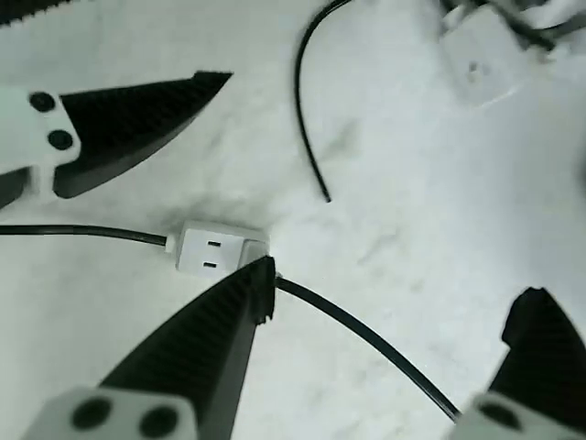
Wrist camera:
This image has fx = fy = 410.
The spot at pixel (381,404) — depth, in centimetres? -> 26.0 centimetres
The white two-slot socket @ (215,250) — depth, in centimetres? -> 22.5 centimetres
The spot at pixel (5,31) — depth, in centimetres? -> 19.5 centimetres
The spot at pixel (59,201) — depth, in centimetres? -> 21.3 centimetres
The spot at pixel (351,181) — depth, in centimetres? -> 23.1 centimetres
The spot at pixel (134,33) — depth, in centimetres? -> 20.2 centimetres
